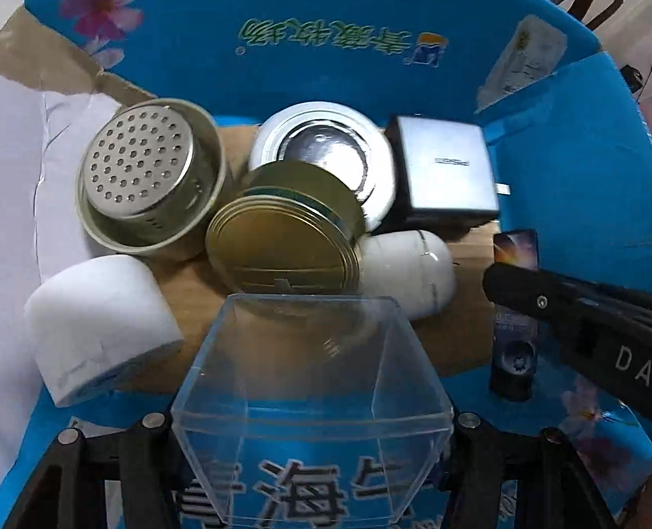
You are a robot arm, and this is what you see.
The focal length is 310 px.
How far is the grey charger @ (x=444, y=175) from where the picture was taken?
approx. 15.6 centimeters
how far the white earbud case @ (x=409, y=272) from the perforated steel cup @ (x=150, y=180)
approx. 13.2 centimeters
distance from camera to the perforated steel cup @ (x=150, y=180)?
approx. 10.6 centimeters
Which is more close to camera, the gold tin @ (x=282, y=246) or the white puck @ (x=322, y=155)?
the gold tin
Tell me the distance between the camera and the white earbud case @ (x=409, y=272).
approx. 16.0 centimeters
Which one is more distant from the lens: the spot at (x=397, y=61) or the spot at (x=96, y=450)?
the spot at (x=397, y=61)
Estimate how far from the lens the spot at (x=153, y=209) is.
approx. 10.8 centimeters
